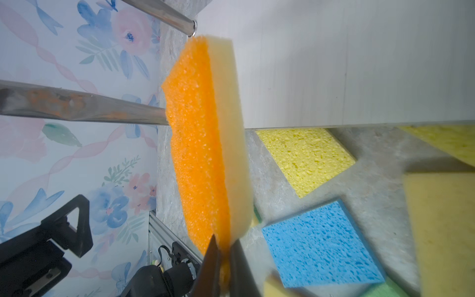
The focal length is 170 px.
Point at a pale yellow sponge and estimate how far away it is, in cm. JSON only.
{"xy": [310, 157], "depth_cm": 21.2}
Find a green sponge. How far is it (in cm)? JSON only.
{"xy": [390, 288], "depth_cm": 15.8}
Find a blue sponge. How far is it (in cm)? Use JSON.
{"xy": [320, 251], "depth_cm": 20.4}
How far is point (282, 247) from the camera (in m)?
0.24
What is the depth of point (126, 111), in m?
0.24
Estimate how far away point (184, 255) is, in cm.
44.1
